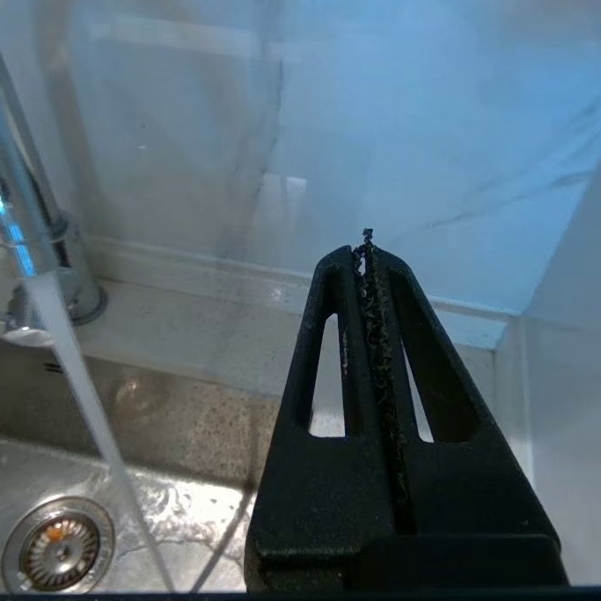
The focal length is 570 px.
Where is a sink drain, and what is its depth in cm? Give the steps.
Position in the image: (61, 542)
Edge pixels: (5, 545), (111, 544)
Apparent size = sqrt((111 - 5)^2 + (545 - 544)^2) = 106 px
Actual size ≈ 11.1 cm
Depth = focal length * actual size / apparent size = 570 * 11.1 / 106 = 59.7 cm
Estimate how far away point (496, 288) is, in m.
0.48
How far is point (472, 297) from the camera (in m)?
0.49
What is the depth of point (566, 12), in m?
0.32
